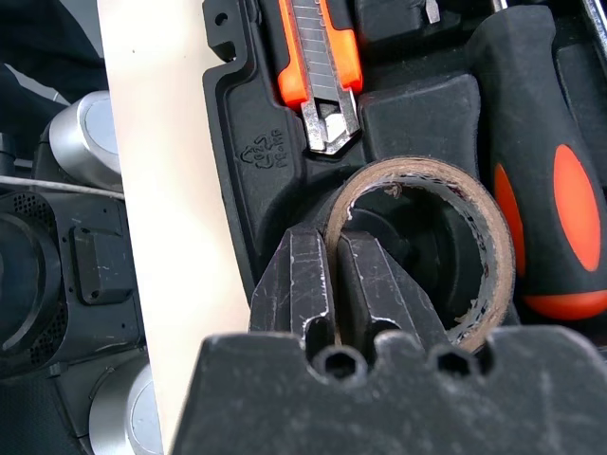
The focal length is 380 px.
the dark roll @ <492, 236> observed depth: 9.1 centimetres
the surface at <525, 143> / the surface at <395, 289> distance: 7.1 centimetres
